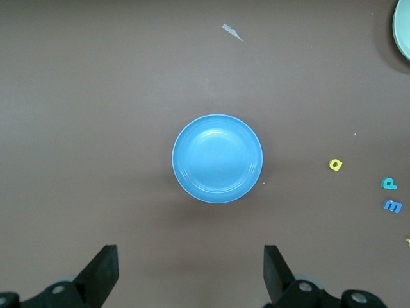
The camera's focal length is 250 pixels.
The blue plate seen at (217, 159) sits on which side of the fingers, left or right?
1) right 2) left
1)

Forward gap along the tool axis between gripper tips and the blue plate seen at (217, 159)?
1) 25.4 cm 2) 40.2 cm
2)

